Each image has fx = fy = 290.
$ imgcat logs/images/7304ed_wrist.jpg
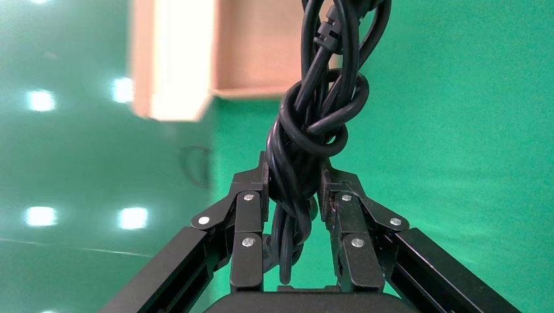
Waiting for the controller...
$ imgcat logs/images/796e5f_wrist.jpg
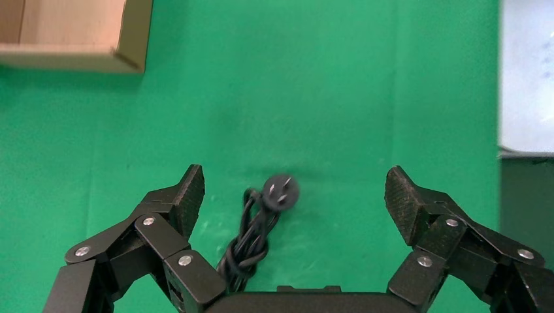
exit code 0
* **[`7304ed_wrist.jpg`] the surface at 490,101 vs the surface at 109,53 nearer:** the surface at 490,101
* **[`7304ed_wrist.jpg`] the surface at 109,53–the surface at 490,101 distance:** 26.9 in
